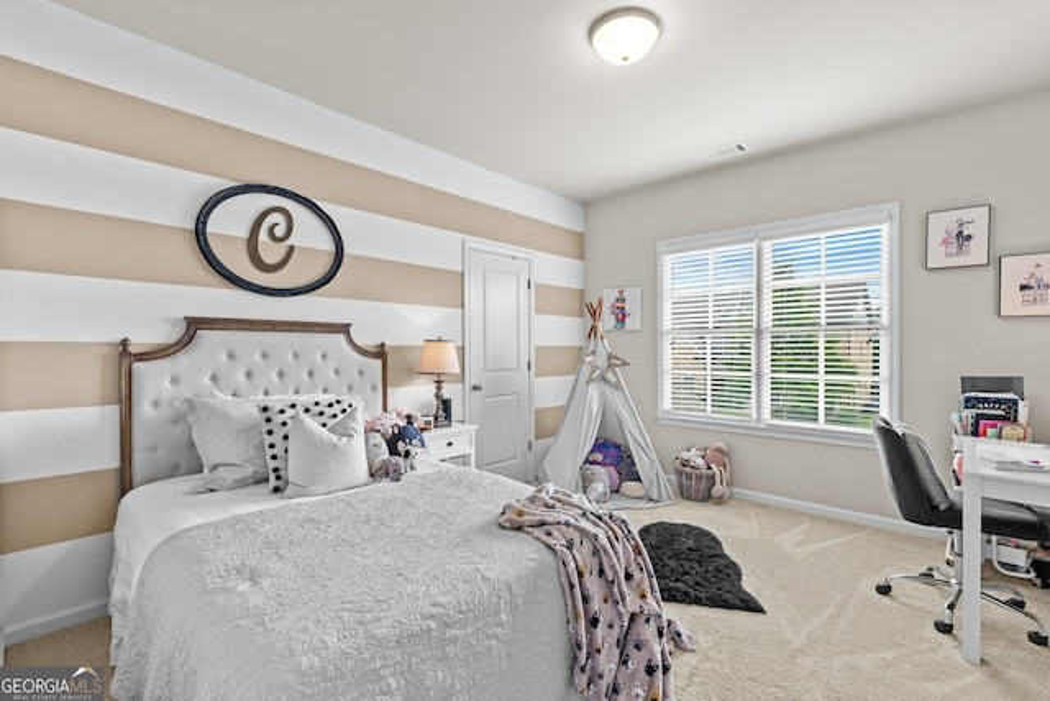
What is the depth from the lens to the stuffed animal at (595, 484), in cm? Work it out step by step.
Edge pixels: (596, 465), (596, 503)
True span across the line of sight ≈ 32.9 cm
Apparent span = 503 - 465 = 38 px
Focal length ≈ 500 px
Distance = focal length · true span / apparent span = 500 · 32.9 / 38 = 432.9 cm
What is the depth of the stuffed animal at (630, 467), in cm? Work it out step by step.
Edge pixels: (627, 449), (631, 481)
True span across the line of sight ≈ 29.3 cm
Apparent span = √((631 - 627)² + (481 - 449)²) = 32 px
Distance = focal length · true span / apparent span = 500 · 29.3 / 32 = 457.8 cm
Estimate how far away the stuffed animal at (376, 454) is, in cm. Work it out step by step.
Edge pixels: (372, 431), (379, 464)
True span across the line of sight ≈ 17.8 cm
Apparent span = √((379 - 372)² + (464 - 431)²) = 34 px
Distance = focal length · true span / apparent span = 500 · 17.8 / 34 = 261.8 cm
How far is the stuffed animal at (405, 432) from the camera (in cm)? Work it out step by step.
Edge pixels: (406, 413), (406, 454)
True span across the line of sight ≈ 22.3 cm
Apparent span = 454 - 413 = 41 px
Distance = focal length · true span / apparent span = 500 · 22.3 / 41 = 272.0 cm
